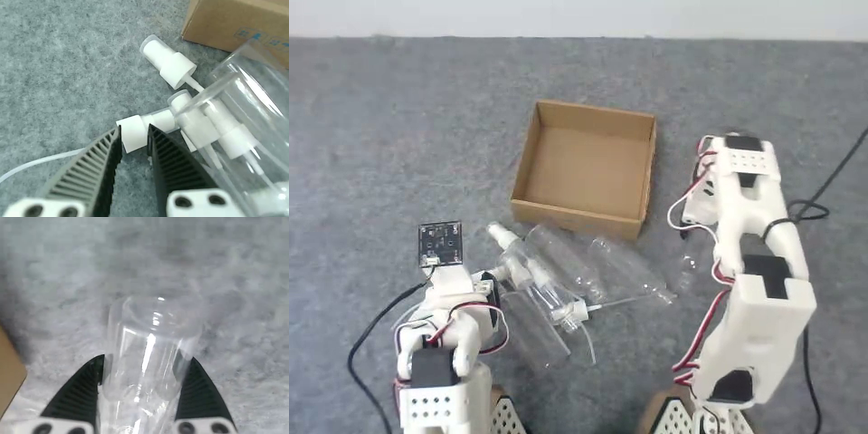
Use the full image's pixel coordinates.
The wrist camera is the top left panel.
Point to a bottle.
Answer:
(245, 85)

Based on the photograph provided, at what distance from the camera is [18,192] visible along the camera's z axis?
15.3 cm

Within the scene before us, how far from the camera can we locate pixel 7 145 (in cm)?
16.0

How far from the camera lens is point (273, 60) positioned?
157mm

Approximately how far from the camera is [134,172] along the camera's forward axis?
6.42 inches

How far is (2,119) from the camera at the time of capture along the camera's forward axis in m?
0.16

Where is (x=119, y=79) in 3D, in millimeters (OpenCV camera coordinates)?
(-20, -24, 171)

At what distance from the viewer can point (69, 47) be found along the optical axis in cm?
17.3

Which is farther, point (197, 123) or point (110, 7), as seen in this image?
point (110, 7)

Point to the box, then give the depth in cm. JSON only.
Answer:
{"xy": [235, 21], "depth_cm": 14.1}

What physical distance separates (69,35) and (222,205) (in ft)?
0.54

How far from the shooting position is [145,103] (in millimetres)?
167

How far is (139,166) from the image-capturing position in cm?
16.4

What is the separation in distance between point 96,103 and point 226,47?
0.12 m

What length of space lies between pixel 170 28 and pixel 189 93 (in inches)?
2.48

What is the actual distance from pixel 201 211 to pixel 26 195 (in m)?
0.13

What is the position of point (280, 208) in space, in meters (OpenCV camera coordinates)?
(0.089, 0.066, 0.133)

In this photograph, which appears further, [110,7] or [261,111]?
[110,7]
